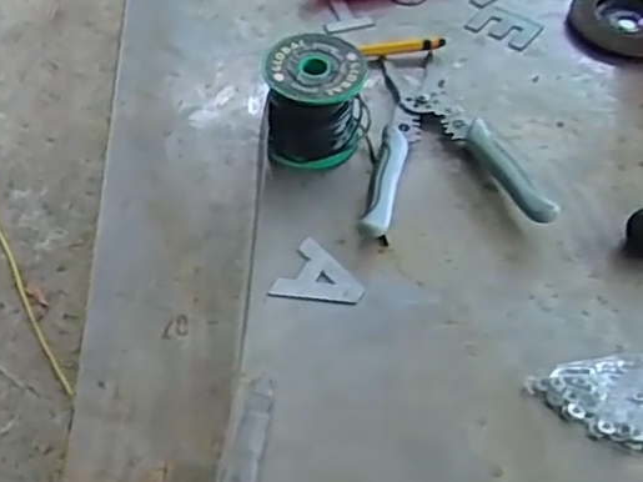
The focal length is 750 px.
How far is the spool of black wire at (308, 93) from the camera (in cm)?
53.4
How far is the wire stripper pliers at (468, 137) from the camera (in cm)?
54.3
